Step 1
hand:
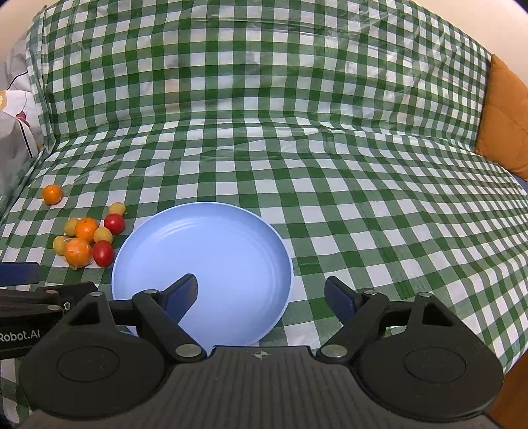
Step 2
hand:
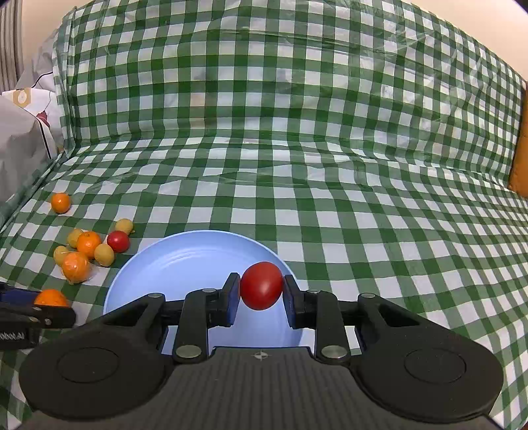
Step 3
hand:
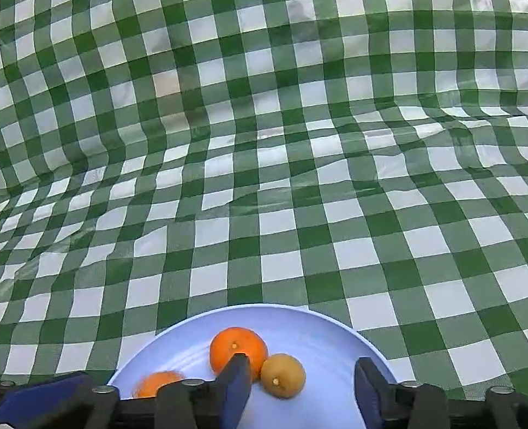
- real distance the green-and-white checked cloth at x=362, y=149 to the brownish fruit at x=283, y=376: 27.9 cm
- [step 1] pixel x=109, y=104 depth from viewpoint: 44.7 cm
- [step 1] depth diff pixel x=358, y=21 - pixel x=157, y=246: 12.4 cm
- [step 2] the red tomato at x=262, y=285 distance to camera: 12.7 cm
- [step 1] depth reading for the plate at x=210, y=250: 28.8 cm
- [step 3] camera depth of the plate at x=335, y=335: 24.3 cm
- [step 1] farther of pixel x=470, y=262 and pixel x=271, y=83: pixel x=271, y=83
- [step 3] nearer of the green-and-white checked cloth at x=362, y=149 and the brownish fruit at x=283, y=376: the brownish fruit
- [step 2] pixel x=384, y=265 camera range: 29.2 cm
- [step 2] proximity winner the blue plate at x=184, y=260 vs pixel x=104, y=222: the blue plate at x=184, y=260
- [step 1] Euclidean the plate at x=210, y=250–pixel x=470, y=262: 41.0 cm
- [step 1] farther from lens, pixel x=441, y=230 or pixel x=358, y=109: pixel x=358, y=109
